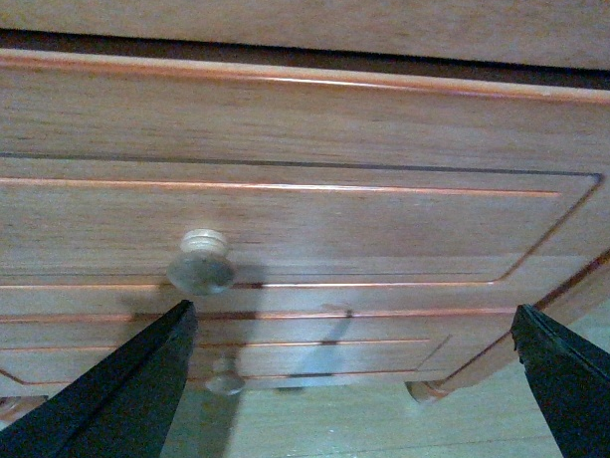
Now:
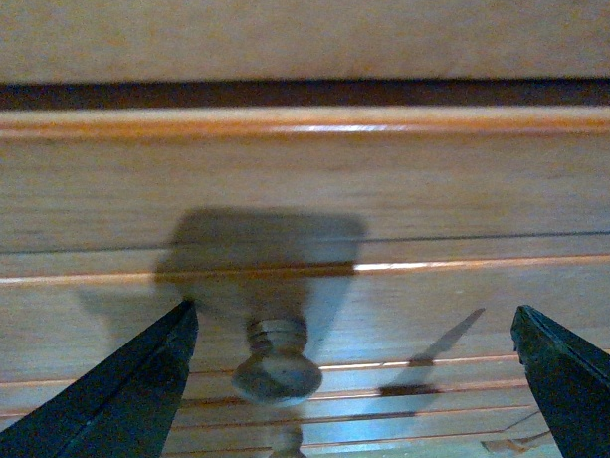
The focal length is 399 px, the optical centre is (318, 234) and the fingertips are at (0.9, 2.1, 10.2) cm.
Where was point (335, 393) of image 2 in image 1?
[260, 313]
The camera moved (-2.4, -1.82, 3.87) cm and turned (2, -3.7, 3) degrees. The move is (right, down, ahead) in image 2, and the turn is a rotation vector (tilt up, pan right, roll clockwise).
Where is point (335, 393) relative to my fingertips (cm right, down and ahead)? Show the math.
Same point in image 1: (260, 313)
Lens distortion: small
With the camera's turn undone = (260, 313) rotated by (-2, 3.7, -3) degrees = (290, 329)
Disparity in y = 329 − 393 = -64 px
Pixels from centre = 329 − 234 = 95 px
Depth = (focal length × move down − pixels from centre × move ahead) ÷ disparity = (399 × (-1.82) − 95 × 3.87) ÷ (-64) = (-726.18 − 367.65) ÷ (-64) = -1093.83 ÷ (-64) = 17.1 cm
Right of the camera = (x − centre x) × depth ÷ focal length = (335 − 318) × 17.1 ÷ 399 = 0.7 cm
Down from the camera = (y − centre y) × depth ÷ focal length = (393 − 234) × 17.1 ÷ 399 = 6.8 cm
Offset = (right, down, depth) − fingertips = (0.7, 6.8, 17.1) − (0.9, 2.1, 10.2) = (-0.2, 4.7, 6.9) cm
Would the fingertips close on that exact spot? no
